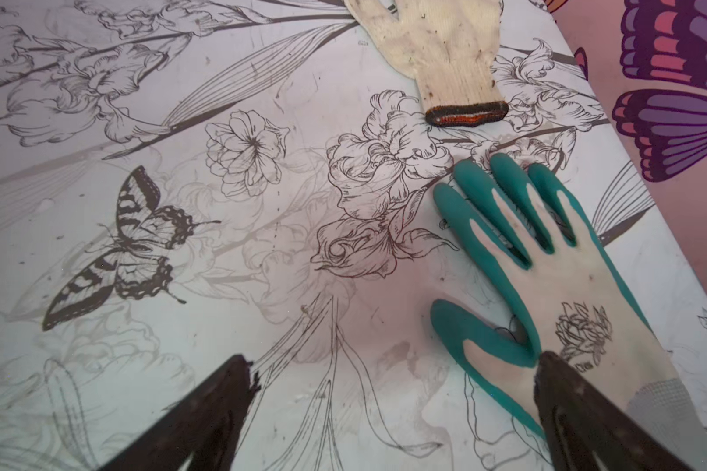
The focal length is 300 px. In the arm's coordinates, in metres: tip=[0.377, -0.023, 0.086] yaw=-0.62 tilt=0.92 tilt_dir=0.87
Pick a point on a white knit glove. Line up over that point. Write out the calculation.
White knit glove: pixel (439, 45)
Spot straight below the gripper: (378, 365)
Error right in the image ≈ 0.043 m
Error up in the image ≈ 0.229 m
Image right, in the arm's axes = (cos(yaw), sin(yaw)) = (cos(-0.62), sin(-0.62)) = (0.814, -0.581)
Image up, in the arm's axes = (-sin(yaw), cos(yaw)) = (0.581, 0.814)
Move = error right × image right + error up × image up = 0.043 × (0.814, -0.581) + 0.229 × (0.581, 0.814) = (0.168, 0.161) m
New position = tip + move = (0.377, -0.023) + (0.168, 0.161) = (0.545, 0.138) m
Length of the move = √(0.168² + 0.161²) = 0.233 m
Lined up already (within 0.02 m)? 0.233 ≥ 0.02, so no
